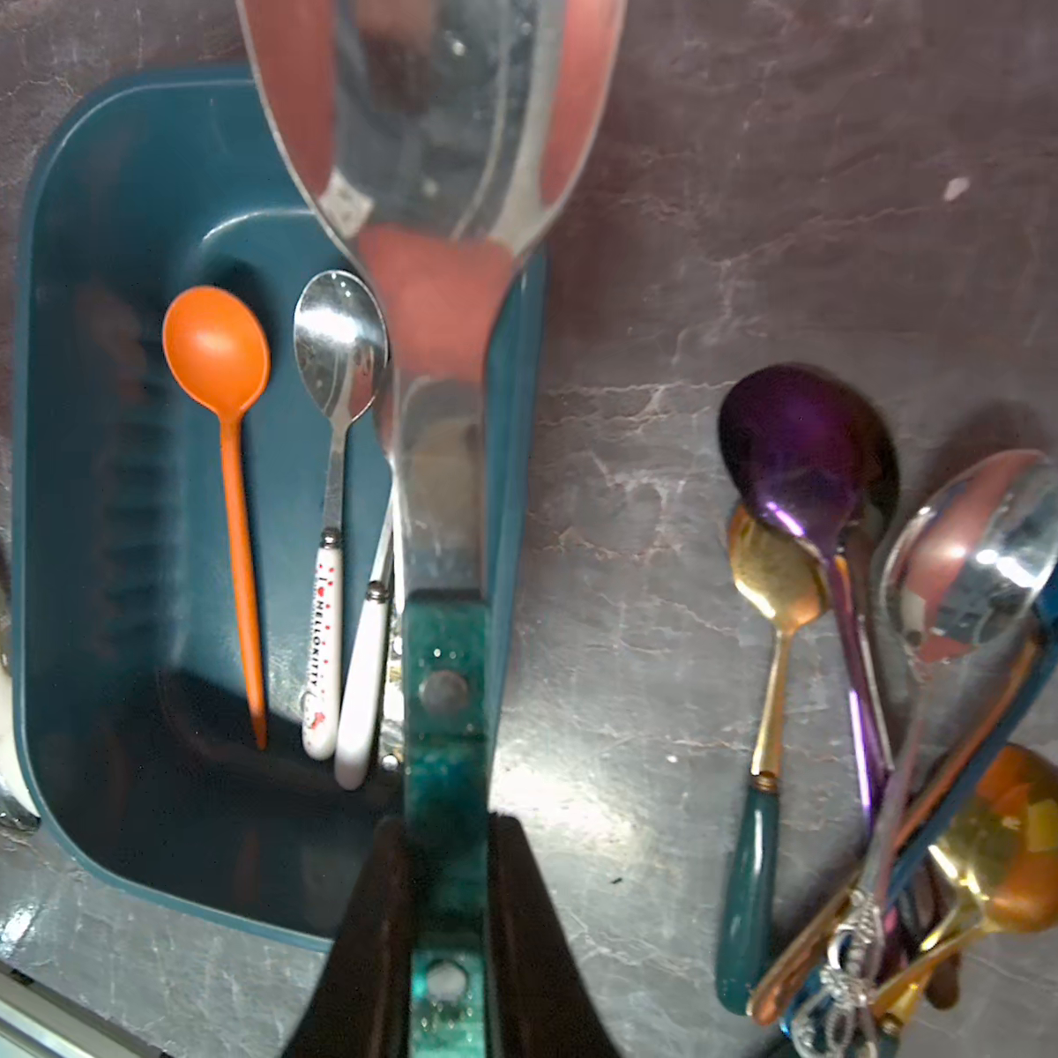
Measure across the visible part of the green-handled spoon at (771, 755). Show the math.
Physical span ≈ 14.6 cm
Endpoints: (766, 959), (777, 533)
Span in the image = √((777 - 766)² + (959 - 533)²) = 426 px
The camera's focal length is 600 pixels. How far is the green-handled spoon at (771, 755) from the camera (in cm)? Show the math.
Depth = focal length · physical span / span in the image = 600 · 14.6 / 426 = 20.6 cm
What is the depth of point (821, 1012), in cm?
20.3
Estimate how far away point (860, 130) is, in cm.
19.1
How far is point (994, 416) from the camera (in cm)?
19.2
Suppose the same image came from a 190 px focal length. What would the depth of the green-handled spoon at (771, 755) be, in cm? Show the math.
Depth = focal length · physical span / span in the image = 190 · 14.6 / 426 = 6.5 cm
